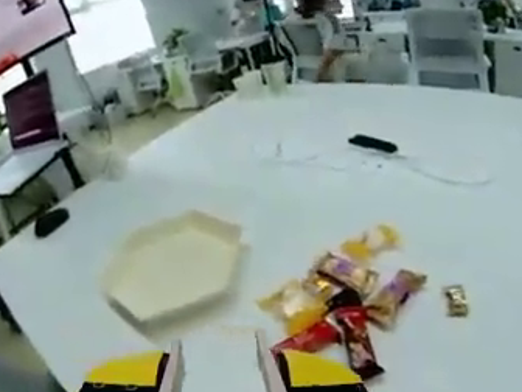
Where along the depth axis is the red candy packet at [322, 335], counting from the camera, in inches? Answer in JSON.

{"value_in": 12.2}

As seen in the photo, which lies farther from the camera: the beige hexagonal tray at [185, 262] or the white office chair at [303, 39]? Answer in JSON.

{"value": "white office chair"}

